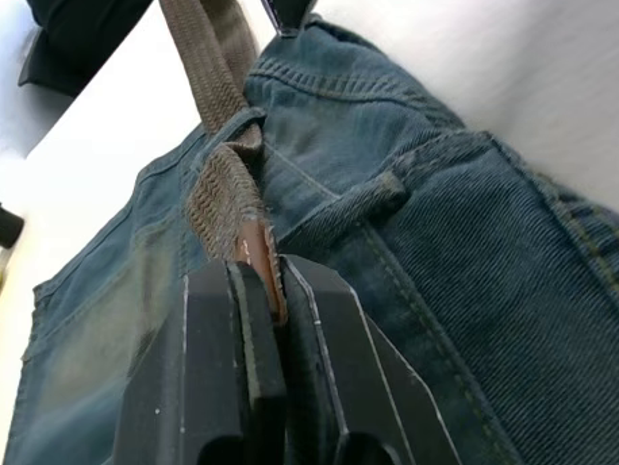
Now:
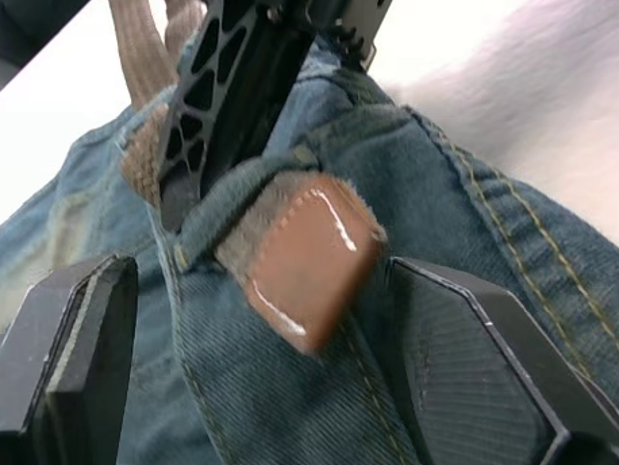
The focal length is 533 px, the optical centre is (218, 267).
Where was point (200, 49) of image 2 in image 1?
moved
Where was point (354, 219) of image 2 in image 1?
moved
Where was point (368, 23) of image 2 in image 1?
moved
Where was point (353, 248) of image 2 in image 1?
moved
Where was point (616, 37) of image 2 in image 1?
out of view
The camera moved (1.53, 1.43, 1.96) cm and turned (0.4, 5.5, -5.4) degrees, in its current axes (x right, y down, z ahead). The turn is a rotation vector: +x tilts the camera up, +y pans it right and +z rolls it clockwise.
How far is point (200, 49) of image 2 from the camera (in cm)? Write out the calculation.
Match in image 1: it moved, so can't triangulate
Depth ≈ 15.2 cm
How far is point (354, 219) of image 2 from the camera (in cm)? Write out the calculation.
Match in image 1: it moved, so can't triangulate
Depth ≈ 10.7 cm
